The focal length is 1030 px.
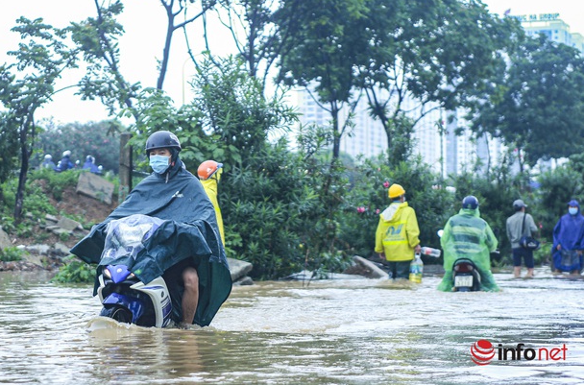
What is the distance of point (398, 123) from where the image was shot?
84.1 ft

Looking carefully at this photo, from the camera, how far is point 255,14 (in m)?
33.1

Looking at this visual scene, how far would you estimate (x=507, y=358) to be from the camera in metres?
6.28

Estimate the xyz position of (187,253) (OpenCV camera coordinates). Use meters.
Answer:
(-0.77, 0.46, 7.64)

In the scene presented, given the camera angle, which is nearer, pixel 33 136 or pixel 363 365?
pixel 363 365

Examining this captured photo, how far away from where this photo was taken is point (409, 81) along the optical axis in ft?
126

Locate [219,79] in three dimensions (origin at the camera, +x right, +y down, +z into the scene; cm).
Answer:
(-130, -204, 1855)

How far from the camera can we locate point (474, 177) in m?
27.8

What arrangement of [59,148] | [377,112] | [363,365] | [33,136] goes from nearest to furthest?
1. [363,365]
2. [33,136]
3. [377,112]
4. [59,148]

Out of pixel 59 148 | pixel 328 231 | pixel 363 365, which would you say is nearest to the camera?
pixel 363 365

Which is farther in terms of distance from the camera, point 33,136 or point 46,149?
point 46,149

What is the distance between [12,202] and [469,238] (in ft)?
46.8

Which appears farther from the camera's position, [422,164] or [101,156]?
[101,156]

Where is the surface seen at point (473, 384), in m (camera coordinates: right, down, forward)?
(0.91, 0.96, 5.18)

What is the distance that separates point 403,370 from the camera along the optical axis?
18.8ft

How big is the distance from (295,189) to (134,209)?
10532 mm

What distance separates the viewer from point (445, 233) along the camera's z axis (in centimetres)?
1531

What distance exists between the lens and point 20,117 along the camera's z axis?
2328 cm

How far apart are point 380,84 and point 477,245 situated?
75.0ft

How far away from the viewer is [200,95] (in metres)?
18.5

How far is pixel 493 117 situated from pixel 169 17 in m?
26.5

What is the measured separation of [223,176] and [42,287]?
434 centimetres

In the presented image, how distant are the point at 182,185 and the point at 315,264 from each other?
35.9 feet
